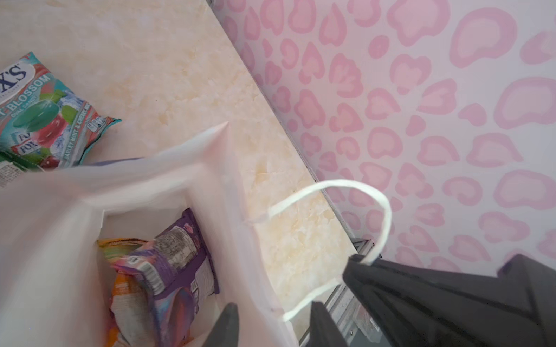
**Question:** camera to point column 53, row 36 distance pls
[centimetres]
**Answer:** 38 cm

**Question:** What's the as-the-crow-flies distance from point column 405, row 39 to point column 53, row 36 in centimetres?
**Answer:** 57 cm

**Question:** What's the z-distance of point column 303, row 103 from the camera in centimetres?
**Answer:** 59 cm

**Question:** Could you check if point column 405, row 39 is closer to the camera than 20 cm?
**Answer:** No

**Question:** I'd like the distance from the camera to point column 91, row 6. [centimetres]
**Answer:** 42 cm

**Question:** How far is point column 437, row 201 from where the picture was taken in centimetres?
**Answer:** 47 cm

